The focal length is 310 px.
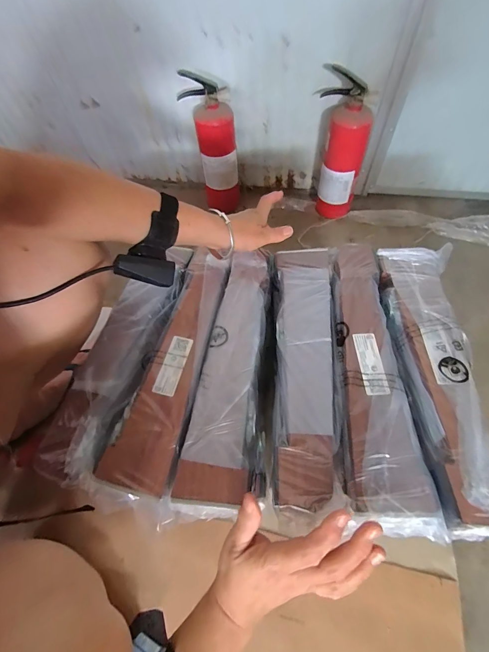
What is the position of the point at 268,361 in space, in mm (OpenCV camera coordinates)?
(41, 60, 521)

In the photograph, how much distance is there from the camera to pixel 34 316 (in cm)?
33.3

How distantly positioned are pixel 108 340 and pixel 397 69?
3.133ft

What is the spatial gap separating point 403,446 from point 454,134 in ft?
3.072

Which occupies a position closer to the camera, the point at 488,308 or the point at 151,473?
the point at 151,473

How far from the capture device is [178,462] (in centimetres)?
33.9

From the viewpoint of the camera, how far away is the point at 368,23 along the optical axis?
732 millimetres

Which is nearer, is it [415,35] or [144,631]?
[144,631]

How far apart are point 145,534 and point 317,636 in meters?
0.296

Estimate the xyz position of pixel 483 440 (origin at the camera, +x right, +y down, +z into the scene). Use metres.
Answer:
(0.254, 0.121, 0.328)

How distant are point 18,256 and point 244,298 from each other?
0.872ft

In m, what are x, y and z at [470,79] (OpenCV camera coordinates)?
(0.556, -0.607, 0.752)

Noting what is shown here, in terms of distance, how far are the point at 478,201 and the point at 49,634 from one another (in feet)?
4.345

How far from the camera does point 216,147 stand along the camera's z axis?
863 millimetres

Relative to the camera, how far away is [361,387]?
36.6cm

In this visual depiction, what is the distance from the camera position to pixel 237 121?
908mm

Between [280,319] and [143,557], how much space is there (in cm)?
43.8

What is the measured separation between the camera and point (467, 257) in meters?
0.803

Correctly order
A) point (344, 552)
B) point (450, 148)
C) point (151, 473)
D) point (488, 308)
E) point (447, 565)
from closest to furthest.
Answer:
point (344, 552) < point (151, 473) < point (447, 565) < point (488, 308) < point (450, 148)

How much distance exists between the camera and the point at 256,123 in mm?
905

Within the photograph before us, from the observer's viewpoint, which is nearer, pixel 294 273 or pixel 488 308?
pixel 294 273

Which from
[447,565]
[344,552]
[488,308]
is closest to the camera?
[344,552]

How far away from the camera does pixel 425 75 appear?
77.1cm
